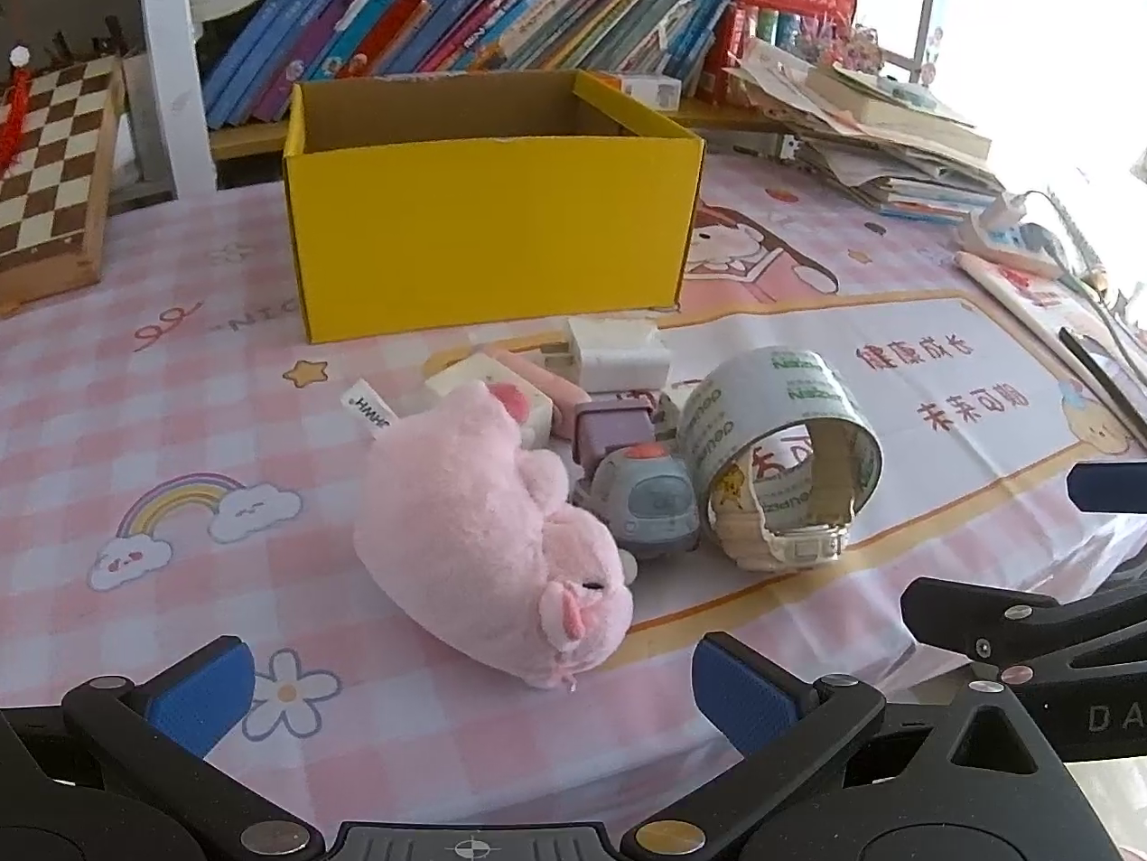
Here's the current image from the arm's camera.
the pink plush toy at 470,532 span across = 3 inches
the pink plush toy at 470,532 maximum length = 4 inches
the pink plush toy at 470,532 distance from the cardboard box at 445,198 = 8 inches
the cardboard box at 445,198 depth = 13 inches
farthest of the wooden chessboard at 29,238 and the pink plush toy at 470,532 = the wooden chessboard
